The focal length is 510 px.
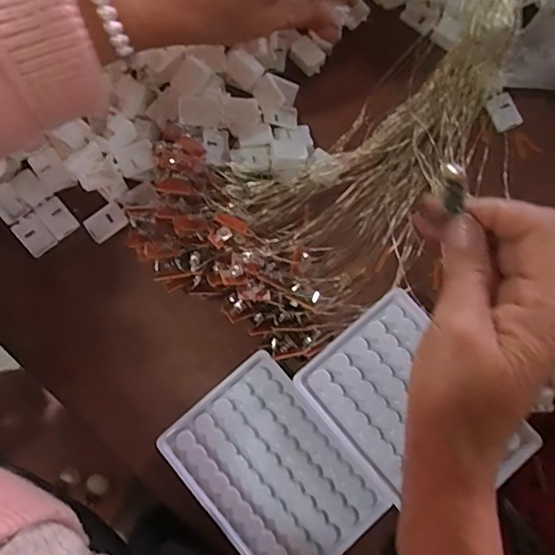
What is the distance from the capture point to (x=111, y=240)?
36.8cm

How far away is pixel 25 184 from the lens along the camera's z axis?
0.370m

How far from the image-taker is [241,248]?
13.60 inches

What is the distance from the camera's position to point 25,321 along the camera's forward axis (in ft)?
1.205

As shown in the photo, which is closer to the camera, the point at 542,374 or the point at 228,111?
the point at 542,374

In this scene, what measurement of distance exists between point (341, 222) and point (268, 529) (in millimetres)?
212

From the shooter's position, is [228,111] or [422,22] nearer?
[228,111]

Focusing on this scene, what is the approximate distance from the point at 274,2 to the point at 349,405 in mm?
246

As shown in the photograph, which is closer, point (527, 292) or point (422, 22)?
point (527, 292)

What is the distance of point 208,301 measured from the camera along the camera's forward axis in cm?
36.2

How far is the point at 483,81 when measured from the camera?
38.6 centimetres

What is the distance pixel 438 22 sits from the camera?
413 mm

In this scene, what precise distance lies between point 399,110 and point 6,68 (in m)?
0.252

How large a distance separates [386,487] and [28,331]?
0.869 feet

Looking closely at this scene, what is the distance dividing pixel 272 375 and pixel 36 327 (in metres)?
0.173

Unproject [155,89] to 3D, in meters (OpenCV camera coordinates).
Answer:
(-0.089, -0.137, 0.375)

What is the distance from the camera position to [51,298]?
369mm

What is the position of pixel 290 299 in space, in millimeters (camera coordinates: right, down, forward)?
(9, 15, 348)

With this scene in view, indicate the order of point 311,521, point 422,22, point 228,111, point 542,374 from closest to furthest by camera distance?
point 542,374 < point 311,521 < point 228,111 < point 422,22

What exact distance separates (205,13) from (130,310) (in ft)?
0.652

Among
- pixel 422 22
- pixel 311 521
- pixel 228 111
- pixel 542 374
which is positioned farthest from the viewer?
pixel 422 22

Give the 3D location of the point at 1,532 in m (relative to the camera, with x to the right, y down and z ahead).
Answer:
(-0.122, 0.113, 0.227)

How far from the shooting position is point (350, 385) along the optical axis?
13.07 inches
